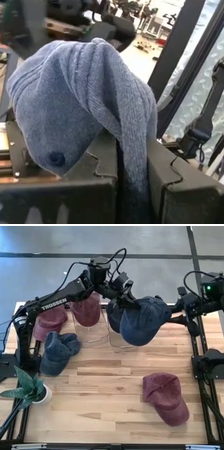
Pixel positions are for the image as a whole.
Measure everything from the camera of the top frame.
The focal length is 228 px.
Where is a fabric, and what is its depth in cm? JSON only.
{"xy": [84, 105], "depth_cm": 9.9}
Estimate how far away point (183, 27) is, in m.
2.472
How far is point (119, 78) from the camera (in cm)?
9.4
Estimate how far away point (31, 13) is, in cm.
20.4
